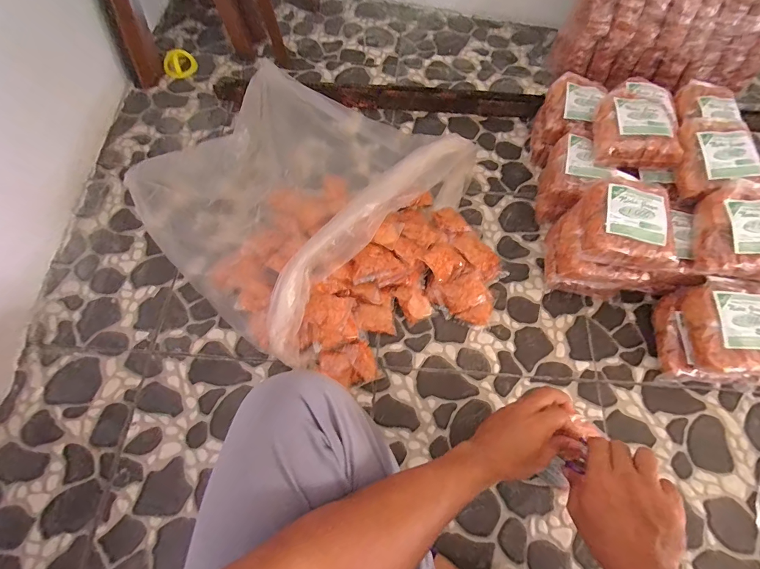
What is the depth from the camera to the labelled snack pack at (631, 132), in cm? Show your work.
Edges: (592, 127), (677, 127)
True size across the line of sight: about 16.1 cm
Size in the image = 677 - 592 = 85 px
Focal length: about 370 px
Distance = focal length * true size / size in the image = 370 * 16.1 / 85 = 70.1 cm
